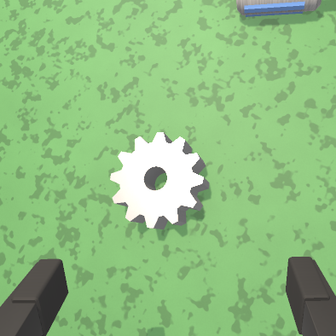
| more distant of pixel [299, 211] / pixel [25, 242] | pixel [25, 242] |
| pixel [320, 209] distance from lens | 0.18 meters |
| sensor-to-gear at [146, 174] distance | 0.20 meters |
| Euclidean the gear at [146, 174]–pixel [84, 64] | 0.10 meters |
